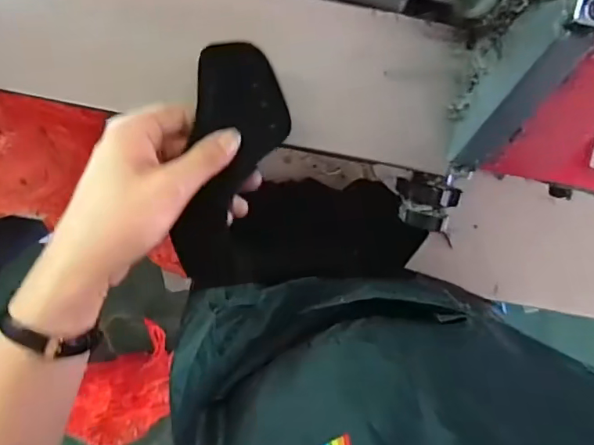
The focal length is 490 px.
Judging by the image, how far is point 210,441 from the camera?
0.327 metres

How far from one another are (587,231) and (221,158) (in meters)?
0.473

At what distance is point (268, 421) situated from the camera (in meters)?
0.303

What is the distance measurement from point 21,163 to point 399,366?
16.64 inches

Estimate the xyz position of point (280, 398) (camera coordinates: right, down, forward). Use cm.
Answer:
(-1.3, 10.9, 32.6)

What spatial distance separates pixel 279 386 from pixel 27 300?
175 mm

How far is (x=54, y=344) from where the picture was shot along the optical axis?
0.243m

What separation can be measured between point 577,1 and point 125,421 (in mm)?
1327

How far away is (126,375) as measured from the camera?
1316 millimetres

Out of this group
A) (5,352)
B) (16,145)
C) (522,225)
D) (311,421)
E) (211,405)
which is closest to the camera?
(5,352)

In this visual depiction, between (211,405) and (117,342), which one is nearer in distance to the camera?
(211,405)

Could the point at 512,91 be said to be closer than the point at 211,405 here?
Yes

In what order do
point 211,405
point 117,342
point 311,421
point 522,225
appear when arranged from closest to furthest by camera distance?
point 311,421 → point 211,405 → point 522,225 → point 117,342

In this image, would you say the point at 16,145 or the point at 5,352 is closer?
the point at 5,352

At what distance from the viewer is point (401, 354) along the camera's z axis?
0.306 meters

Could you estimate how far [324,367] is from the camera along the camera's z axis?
0.333m

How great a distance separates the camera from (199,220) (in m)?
0.301

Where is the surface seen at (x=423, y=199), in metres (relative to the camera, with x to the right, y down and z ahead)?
(0.090, -0.019, 0.374)

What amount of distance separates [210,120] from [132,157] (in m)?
0.064

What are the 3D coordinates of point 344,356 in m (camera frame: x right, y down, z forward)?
(0.028, 0.084, 0.334)

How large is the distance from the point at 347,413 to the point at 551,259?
16.55 inches

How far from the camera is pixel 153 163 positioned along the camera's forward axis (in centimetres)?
27.2

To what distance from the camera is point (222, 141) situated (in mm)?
295
